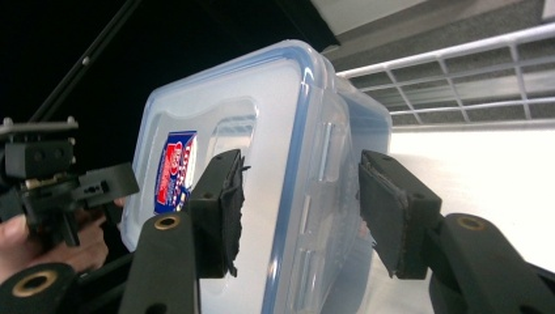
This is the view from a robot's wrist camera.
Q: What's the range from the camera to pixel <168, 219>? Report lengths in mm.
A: approx. 69 mm
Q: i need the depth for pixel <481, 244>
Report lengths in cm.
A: approx. 6 cm
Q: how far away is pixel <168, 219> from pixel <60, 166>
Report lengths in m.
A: approx. 0.25 m
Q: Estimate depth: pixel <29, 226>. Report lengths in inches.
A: approx. 8 in
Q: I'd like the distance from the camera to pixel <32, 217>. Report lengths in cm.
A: approx. 19 cm
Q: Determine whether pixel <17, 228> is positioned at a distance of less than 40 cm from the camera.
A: yes
